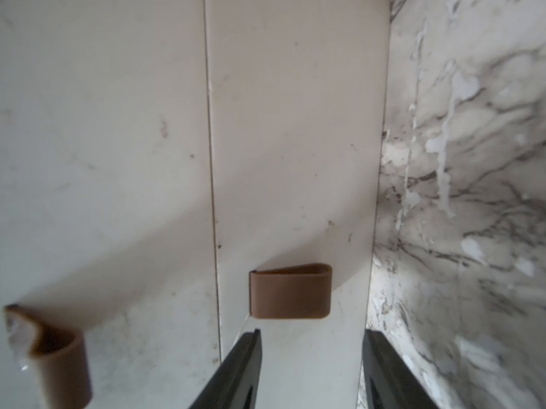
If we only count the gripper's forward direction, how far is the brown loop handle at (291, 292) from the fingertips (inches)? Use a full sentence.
The fingertips would draw level with the brown loop handle at (291, 292) after a forward move of 0.6 in.
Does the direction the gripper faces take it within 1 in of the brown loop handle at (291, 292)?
yep
